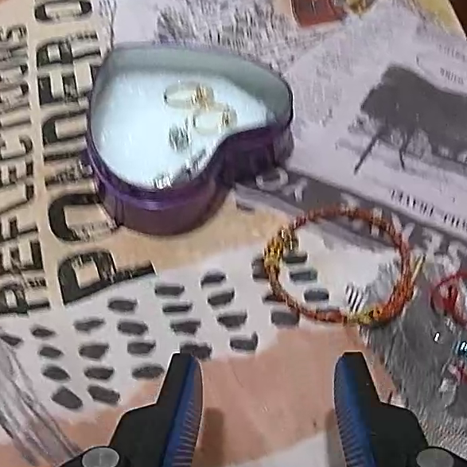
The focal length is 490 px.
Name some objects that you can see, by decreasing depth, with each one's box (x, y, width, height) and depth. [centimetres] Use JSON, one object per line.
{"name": "gold ring", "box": [163, 81, 52, 29], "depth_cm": 23.5}
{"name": "purple heart-shaped tin", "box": [88, 45, 205, 190], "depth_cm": 21.8}
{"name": "red and yellow bracelet", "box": [263, 205, 155, 121], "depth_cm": 21.1}

